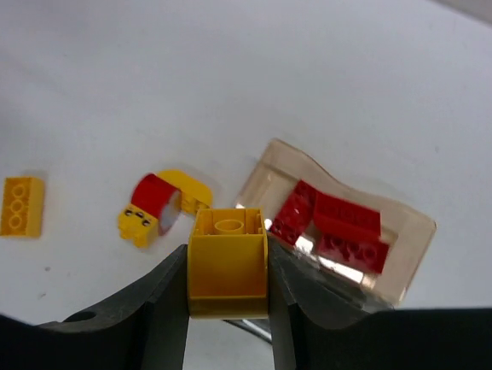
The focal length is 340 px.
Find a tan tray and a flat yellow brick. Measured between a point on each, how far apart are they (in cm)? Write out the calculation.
Tan tray: at (419, 243), depth: about 34.3 cm
Flat yellow brick: at (21, 206), depth: about 34.7 cm
Gap in the image plane: about 41.2 cm
Depth gap = 34.7 - 34.3 = 0.4 cm
Distance = sqrt(gap in the image plane^2 + depth gap^2) = sqrt(41.2^2 + 0.4^2) = 41.2 cm
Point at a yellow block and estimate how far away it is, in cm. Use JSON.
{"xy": [228, 272], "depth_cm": 13.2}
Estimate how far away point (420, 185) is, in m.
0.356
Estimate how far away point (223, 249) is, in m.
0.133
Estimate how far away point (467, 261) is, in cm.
33.9
